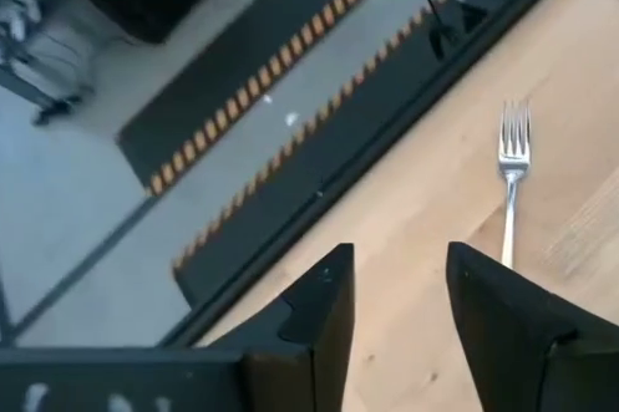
**Given the gripper's current pointing direction, how far ahead of the fingertips is the tines located at (x=513, y=138)? Roughly is fine. Write numbers in words.**
Two hundred forty-six millimetres.

**left/right distance from the fingertips to the tines located at (x=513, y=138)
Roughly is fine. Write numbers in words.**
One hundred seventeen millimetres to the right.

